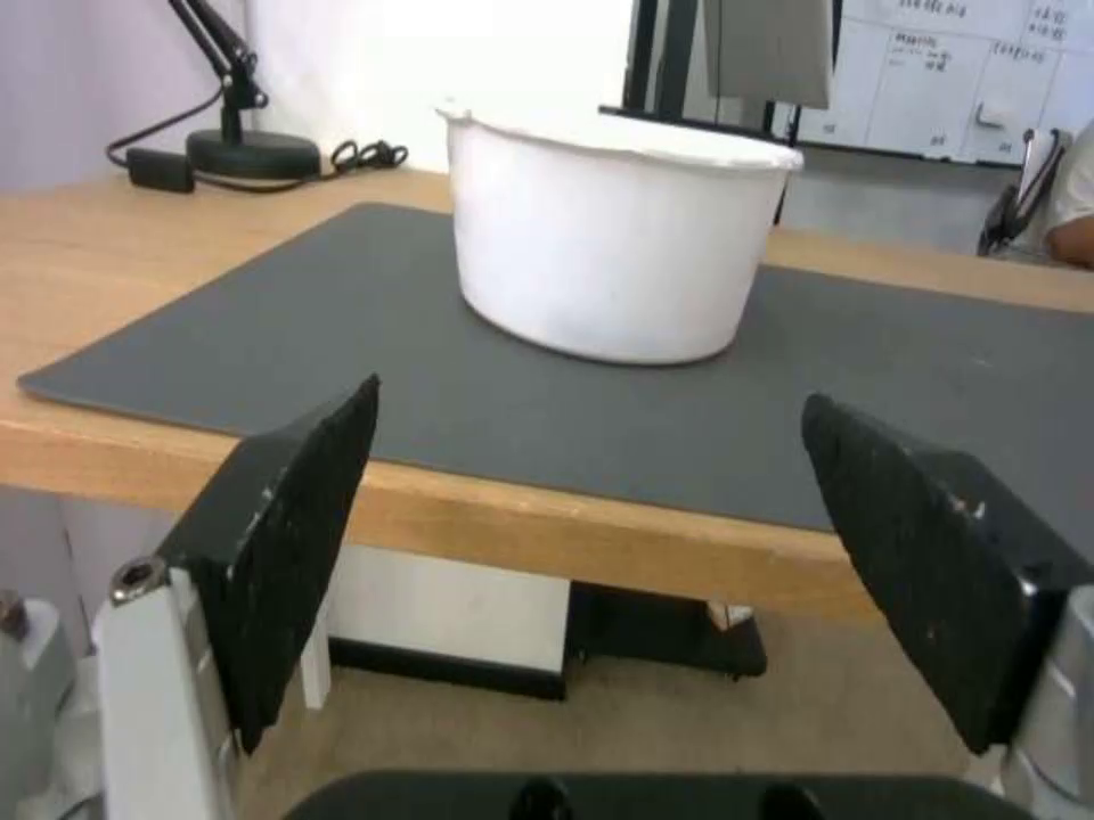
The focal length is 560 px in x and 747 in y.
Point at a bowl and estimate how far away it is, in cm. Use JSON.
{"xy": [622, 239], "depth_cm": 28.4}
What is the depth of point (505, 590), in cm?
109.0
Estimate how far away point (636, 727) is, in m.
1.115
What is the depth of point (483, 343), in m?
0.325
